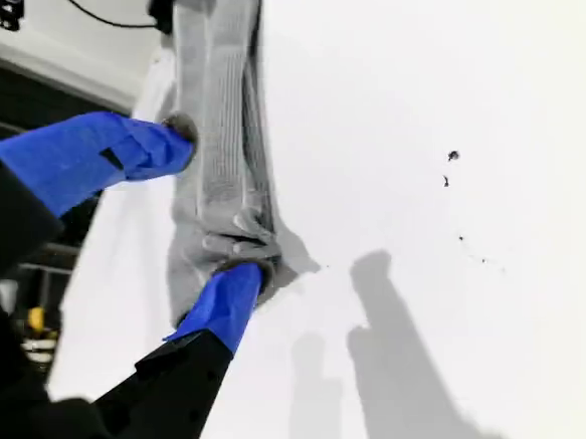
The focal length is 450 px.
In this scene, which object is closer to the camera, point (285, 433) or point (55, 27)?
point (285, 433)

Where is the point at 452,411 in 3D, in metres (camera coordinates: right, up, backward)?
(0.042, -0.051, -0.120)

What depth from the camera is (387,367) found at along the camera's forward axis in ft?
0.465

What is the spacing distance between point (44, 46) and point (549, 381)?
1.447 meters

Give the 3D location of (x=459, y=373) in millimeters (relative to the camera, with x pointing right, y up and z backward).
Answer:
(45, -41, -123)

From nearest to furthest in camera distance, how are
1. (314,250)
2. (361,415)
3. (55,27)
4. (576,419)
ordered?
(576,419) < (361,415) < (314,250) < (55,27)

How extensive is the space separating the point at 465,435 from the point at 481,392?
0.012m

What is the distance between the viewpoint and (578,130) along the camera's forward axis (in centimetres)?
11.5

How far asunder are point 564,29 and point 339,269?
4.04 inches

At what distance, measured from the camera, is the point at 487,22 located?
145mm

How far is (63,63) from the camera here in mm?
1293

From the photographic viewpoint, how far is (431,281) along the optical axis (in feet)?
0.454

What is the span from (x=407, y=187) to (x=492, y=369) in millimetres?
64

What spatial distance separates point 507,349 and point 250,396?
0.119 m

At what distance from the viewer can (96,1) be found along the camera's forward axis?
1.197 meters

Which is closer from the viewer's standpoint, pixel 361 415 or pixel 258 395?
pixel 361 415

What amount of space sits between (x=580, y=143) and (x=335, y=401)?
10.8 centimetres

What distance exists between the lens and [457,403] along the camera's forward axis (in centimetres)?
12.0

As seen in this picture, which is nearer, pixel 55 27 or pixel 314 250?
pixel 314 250

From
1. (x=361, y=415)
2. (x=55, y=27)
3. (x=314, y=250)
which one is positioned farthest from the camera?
(x=55, y=27)

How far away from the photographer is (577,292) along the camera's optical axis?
0.348 feet

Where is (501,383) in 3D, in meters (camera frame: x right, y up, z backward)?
(0.052, -0.041, -0.114)

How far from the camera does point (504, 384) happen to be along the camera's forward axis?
114 millimetres
